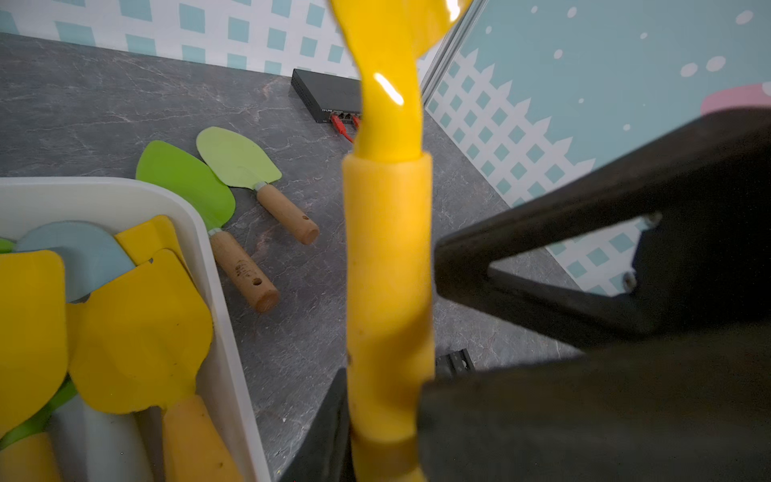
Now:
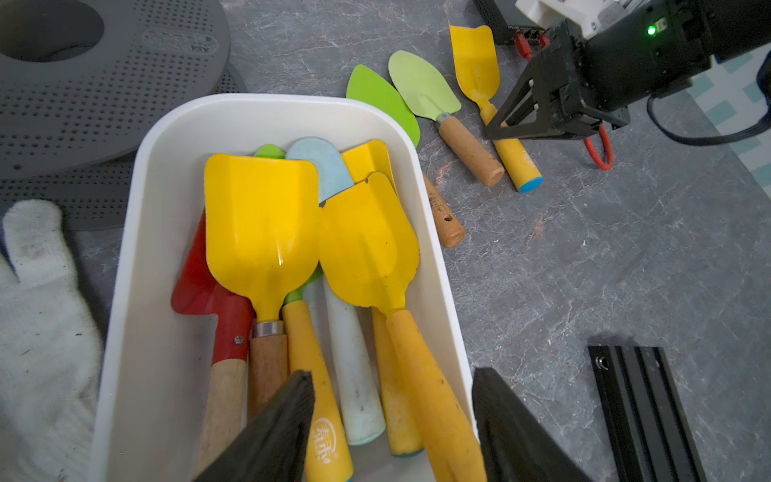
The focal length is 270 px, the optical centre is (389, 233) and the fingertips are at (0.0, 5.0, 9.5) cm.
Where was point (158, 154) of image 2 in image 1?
out of view
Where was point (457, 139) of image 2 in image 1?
[273, 205]
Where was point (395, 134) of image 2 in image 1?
[179, 209]
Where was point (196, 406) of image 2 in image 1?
out of view
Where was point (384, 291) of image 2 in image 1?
[170, 381]
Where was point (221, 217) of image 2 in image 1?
out of view
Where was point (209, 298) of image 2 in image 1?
out of view
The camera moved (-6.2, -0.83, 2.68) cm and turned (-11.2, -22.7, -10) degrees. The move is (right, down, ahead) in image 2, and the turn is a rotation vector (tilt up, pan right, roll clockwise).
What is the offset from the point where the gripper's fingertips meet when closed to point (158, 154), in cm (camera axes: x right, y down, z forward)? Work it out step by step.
Match in image 1: out of view, so can't triangulate
Depth ≈ 15.1 cm
Right of the camera ≈ -13.0 cm
Down from the camera ≈ -4.1 cm
Offset = (right, down, depth) − fingertips = (-13.0, -4.1, 15.1) − (0.0, 5.0, 9.5) = (-13.0, -9.1, 5.6) cm
Between the fingers? no
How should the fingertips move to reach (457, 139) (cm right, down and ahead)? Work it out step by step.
Match in image 1: (273, 205)
Lens distortion: small
Without the rotation = (273, 205) rotated by (11.2, 22.7, 10) degrees = (395, 144)
Shift in x = 395 − 457 = -62 px
Pixels from centre = 395 − 389 = 6 px
Depth = (focal length × move right − pixels from centre × move ahead) / shift = (270 × (-6.2) − 6 × 2.68) / (-62) = (-1674 − 16.08) / (-62) = -1690.08 / (-62) = 27.3 cm
Right of the camera ≈ 6.9 cm
Down from the camera ≈ -8.9 cm
Offset = (right, down, depth) − fingertips = (6.9, -8.9, 27.3) − (0.0, 5.0, 9.5) = (6.9, -13.9, 17.8) cm
Between the fingers? no
